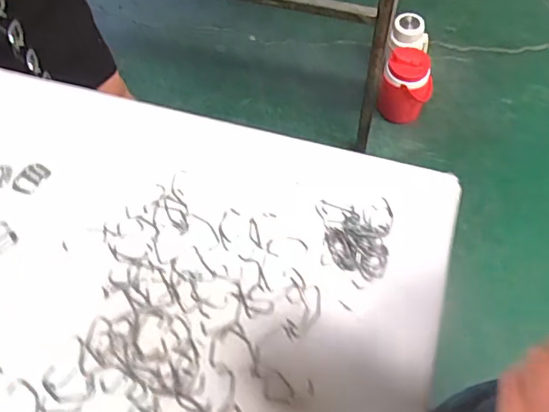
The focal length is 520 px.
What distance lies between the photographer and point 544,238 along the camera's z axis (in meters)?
1.281

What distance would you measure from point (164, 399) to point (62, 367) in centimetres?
8.5

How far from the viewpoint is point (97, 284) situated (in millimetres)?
452

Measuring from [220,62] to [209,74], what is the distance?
0.051 meters

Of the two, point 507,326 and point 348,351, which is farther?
point 507,326

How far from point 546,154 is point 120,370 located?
53.03 inches

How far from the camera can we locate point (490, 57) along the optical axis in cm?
156.3

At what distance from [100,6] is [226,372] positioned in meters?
1.602

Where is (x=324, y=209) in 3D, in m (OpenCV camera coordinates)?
(0.046, 0.003, 0.472)

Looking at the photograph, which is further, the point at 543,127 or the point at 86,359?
the point at 543,127

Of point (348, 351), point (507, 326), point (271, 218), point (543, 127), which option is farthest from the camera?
point (543, 127)

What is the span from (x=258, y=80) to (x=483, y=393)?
1164 millimetres

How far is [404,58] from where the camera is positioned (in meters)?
1.304

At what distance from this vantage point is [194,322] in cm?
43.3

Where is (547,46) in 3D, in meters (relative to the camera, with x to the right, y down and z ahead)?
(0.878, -0.514, 1.571)

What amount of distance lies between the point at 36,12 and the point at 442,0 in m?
1.313

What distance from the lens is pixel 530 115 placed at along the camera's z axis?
1.444 m

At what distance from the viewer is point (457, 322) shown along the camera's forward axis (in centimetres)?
113.4

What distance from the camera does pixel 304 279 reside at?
44.7 centimetres

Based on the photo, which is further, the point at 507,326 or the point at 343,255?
the point at 507,326

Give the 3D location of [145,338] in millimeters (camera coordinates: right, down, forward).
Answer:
(-102, 105, 430)

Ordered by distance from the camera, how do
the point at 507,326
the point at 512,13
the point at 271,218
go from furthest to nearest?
the point at 512,13 > the point at 507,326 > the point at 271,218

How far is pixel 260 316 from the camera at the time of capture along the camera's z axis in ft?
1.421
